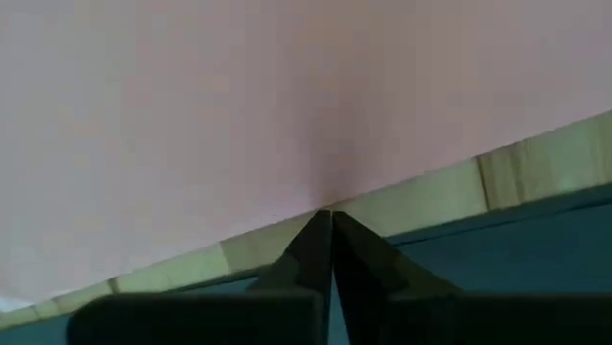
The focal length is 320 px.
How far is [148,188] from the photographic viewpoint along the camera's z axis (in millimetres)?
119

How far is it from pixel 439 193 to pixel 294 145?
5.0cm

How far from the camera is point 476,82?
0.309 feet

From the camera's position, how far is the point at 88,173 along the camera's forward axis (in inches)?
4.78

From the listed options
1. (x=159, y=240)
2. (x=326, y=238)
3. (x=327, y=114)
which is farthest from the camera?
(x=159, y=240)

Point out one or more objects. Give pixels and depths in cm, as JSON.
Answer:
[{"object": "dark grey sheet", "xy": [541, 251], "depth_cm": 10.1}]

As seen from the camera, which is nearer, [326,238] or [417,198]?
[326,238]

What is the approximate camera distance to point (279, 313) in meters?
0.035

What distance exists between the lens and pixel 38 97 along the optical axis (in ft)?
0.386

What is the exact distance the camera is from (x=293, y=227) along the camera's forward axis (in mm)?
113

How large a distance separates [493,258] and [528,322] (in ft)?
0.257

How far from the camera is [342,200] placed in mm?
109

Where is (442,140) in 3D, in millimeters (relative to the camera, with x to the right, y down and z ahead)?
(43, -10, 99)

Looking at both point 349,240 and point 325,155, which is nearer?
point 349,240

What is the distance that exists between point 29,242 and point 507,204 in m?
0.186

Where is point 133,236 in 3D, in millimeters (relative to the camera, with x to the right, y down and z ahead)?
(-68, 25, 125)

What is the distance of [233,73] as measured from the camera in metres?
0.105

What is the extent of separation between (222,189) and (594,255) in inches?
4.85
